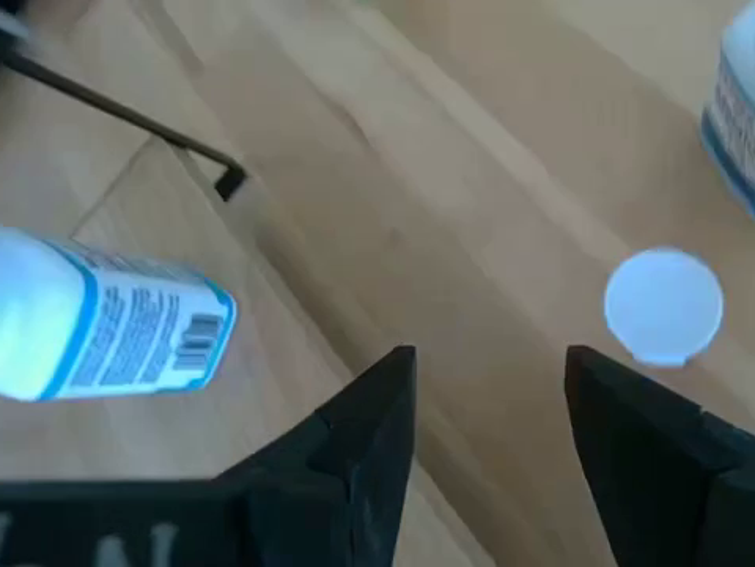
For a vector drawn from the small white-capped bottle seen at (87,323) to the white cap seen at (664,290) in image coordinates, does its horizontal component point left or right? right
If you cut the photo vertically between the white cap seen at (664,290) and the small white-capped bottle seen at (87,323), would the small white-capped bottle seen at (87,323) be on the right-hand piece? no
